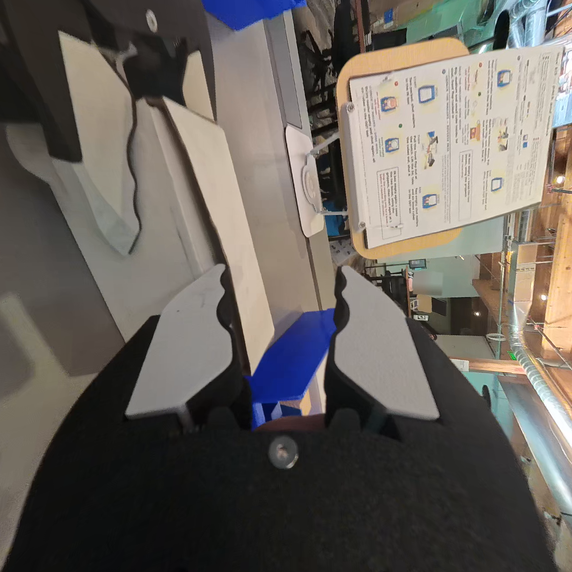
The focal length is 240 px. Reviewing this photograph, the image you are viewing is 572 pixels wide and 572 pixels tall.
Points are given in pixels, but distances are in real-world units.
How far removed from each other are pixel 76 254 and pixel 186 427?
16.6 cm

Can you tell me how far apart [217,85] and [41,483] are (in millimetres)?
394

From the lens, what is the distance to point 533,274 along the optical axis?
14.265 feet

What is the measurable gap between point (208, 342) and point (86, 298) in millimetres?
146

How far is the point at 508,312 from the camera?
497.1 centimetres

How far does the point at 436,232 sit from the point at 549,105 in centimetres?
32.7

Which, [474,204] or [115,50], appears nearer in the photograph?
[115,50]

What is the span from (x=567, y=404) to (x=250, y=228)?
5567 mm

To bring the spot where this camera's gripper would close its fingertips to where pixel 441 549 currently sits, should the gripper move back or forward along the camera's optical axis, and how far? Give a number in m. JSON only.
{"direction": "back", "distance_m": 0.105}

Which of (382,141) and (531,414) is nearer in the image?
(382,141)

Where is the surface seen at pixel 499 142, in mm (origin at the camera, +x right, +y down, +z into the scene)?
(407, -274, 458)

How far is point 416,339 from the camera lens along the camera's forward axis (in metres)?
0.081

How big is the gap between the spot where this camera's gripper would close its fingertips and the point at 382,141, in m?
0.409

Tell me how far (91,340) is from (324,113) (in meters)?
3.292

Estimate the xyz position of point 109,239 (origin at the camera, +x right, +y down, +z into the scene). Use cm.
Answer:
(-9.5, -2.5, 12.9)

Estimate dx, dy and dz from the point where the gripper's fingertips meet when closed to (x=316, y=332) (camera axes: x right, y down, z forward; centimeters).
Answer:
(5.0, 8.6, 24.8)

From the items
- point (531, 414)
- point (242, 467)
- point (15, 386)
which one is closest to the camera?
point (242, 467)

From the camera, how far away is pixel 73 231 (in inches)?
6.30

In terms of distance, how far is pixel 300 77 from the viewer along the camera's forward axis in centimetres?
56.4

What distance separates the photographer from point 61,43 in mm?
81

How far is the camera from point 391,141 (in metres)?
0.425

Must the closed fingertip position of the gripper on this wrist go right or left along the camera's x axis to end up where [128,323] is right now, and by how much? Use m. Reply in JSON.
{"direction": "left", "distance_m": 0.115}

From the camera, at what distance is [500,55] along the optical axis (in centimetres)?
41.2

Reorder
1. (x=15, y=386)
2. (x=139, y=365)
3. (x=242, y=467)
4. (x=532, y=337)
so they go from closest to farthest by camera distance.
1. (x=242, y=467)
2. (x=139, y=365)
3. (x=15, y=386)
4. (x=532, y=337)

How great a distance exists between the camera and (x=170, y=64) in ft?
0.432

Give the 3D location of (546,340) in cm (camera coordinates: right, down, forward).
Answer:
(472.9, 98.1, 435.6)
